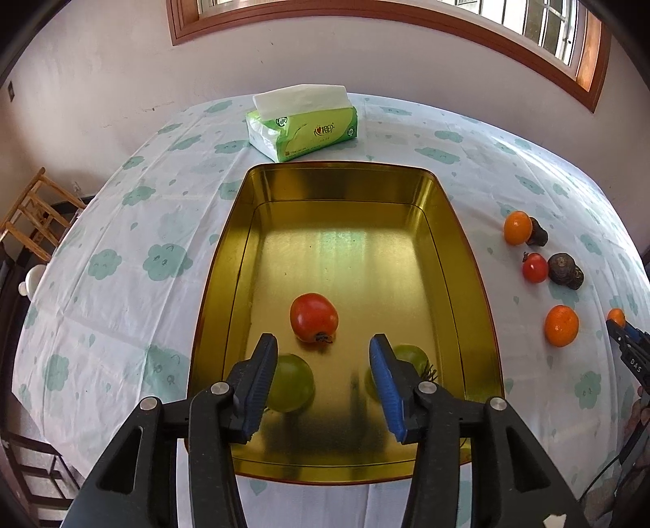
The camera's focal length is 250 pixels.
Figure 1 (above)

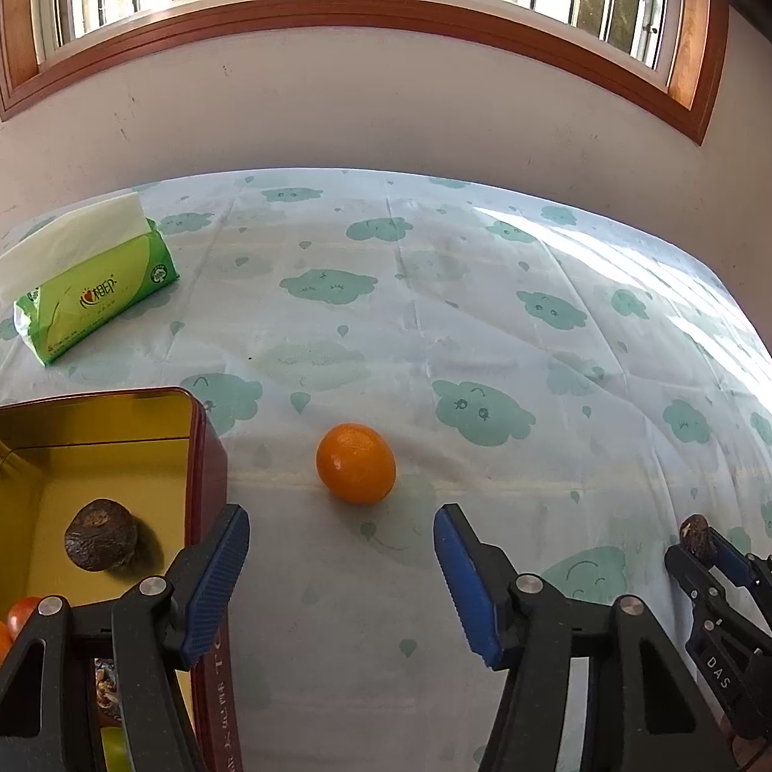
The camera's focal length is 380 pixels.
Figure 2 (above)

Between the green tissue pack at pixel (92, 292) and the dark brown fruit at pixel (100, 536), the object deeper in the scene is the green tissue pack.
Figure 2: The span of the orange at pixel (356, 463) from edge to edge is 4.0 cm.
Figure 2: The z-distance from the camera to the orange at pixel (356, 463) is 16.6 cm.
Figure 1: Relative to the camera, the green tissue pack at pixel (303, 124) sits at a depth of 26.6 cm.
